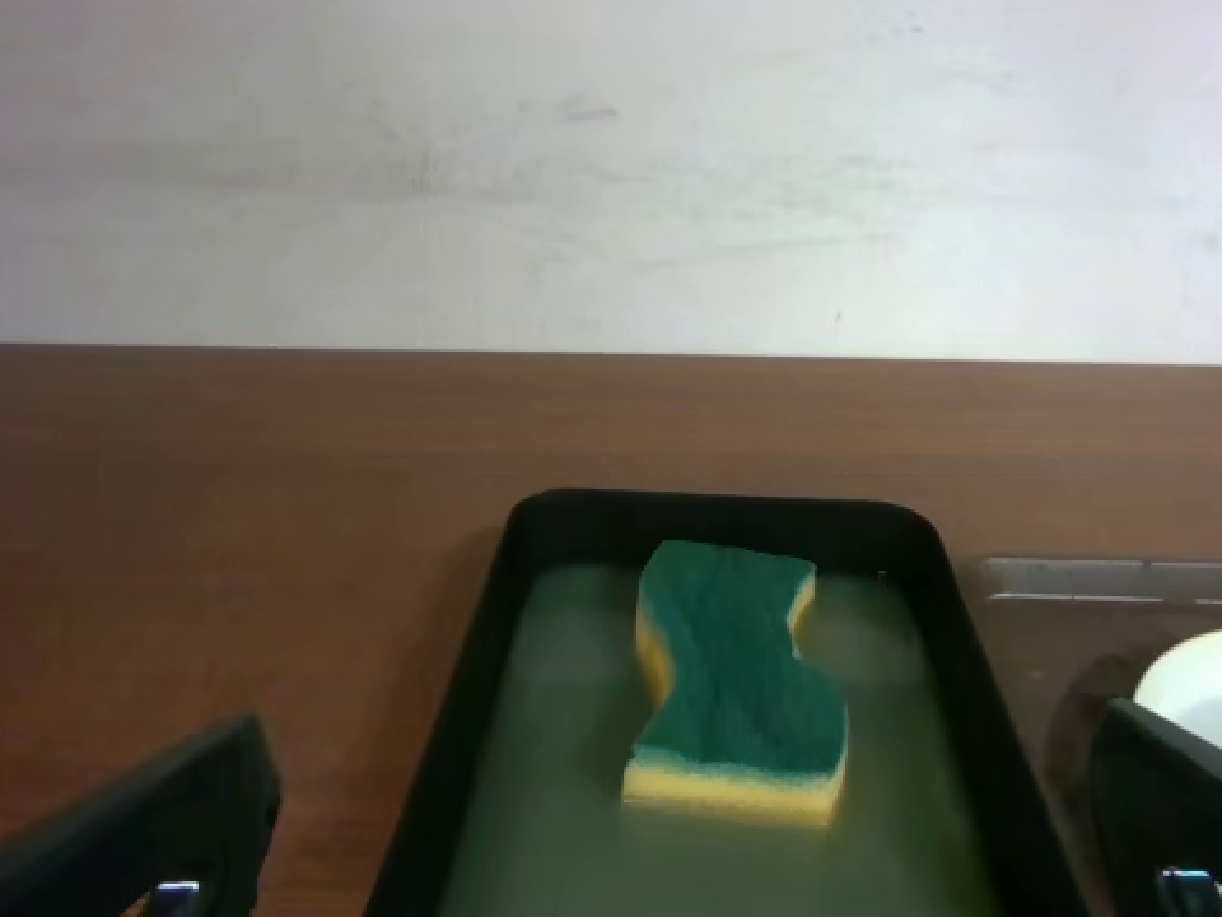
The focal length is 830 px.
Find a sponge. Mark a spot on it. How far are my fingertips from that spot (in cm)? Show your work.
Where the fingertips would meet: pixel (678, 752), depth ≈ 9.5 cm
Sponge: pixel (744, 739), depth ≈ 26.7 cm
Forward = object depth − fingertip depth = 26.7 − 9.5 = 17.2 cm
Right of the fingertips ≈ 2.0 cm
Down from the fingertips ≈ 5.7 cm
Straight-line distance = √(forward² + right² + down²) = √(17.2² + 2.0² + 5.7²) = 18.2 cm
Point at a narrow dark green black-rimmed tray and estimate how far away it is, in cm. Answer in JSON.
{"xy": [523, 841], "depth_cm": 26.2}
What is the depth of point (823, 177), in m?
0.569
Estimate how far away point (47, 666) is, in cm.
32.5
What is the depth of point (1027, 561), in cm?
38.8
